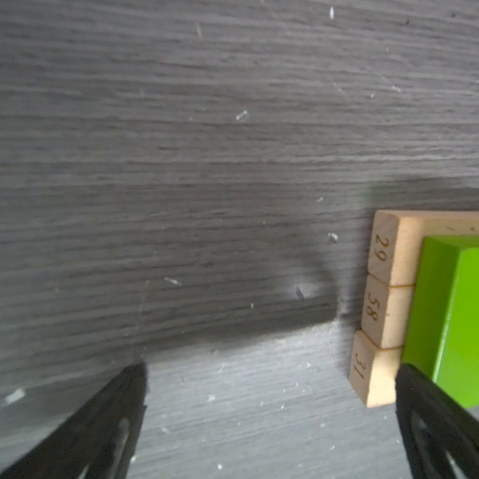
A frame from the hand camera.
To switch this shot from landscape to portrait, suppose you rotate it a quarter turn to the left, counterclockwise. Would the green brick at pixel (469, 272) then sit above or below the small tan cube at pixel (375, 363)?
above
If this photo were rotated 90 degrees clockwise, would the green brick at pixel (469, 272) be below or above the small tan cube at pixel (375, 363)?
below
